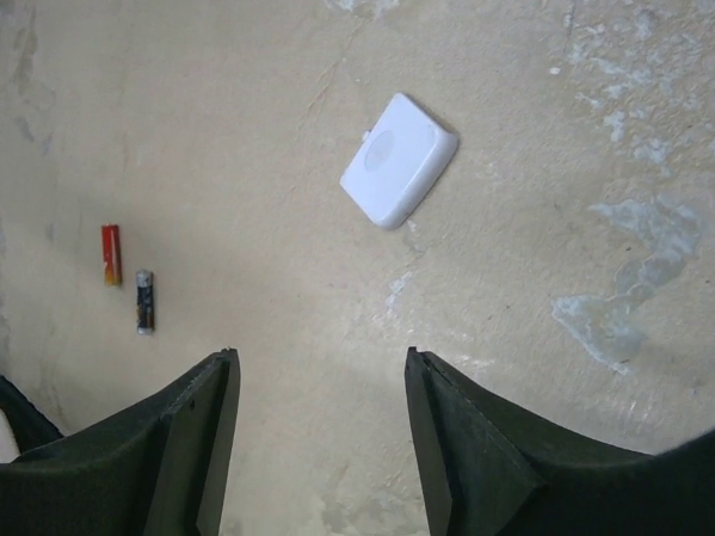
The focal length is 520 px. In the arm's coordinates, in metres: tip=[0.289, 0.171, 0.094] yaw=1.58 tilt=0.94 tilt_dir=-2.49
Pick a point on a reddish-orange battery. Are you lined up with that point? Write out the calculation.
Reddish-orange battery: at (110, 230)
Where the gripper would land if lowered straight down: (452, 303)
Error right in the image ≈ -0.251 m
Error up in the image ≈ 0.020 m
Image right, in the arm's axes = (cos(yaw), sin(yaw)) = (cos(1.58), sin(1.58)) = (-0.009, 1.000)
Image up, in the arm's axes = (-sin(yaw), cos(yaw)) = (-1.000, -0.009)
Move = error right · image right + error up · image up = -0.251 · (-0.009, 1.000) + 0.020 · (-1.000, -0.009) = (-0.018, -0.251) m
New position = tip + move = (0.289, 0.171) + (-0.018, -0.251) = (0.271, -0.080) m
Distance to move = √((-0.018)² + (-0.251)²) = 0.252 m
Lined up (within 0.02 m)? 0.252 ≥ 0.02, so no
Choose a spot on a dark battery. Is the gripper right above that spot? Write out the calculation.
Dark battery: at (146, 278)
Where the gripper would land if lowered straight down: (452, 303)
Error right in the image ≈ -0.211 m
Error up in the image ≈ -0.010 m, ignoring height (the point only appears above the landing spot because of the viewpoint)
Image right, in the arm's axes = (cos(yaw), sin(yaw)) = (cos(1.58), sin(1.58)) = (-0.009, 1.000)
Image up, in the arm's axes = (-sin(yaw), cos(yaw)) = (-1.000, -0.009)
Move = error right · image right + error up · image up = -0.211 · (-0.009, 1.000) + (-0.010) · (-1.000, -0.009) = (0.012, -0.211) m
New position = tip + move = (0.289, 0.171) + (0.012, -0.211) = (0.301, -0.040) m
Distance to move = √(0.012² + (-0.211)²) = 0.211 m
Lined up (within 0.02 m)? 0.211 ≥ 0.02, so no
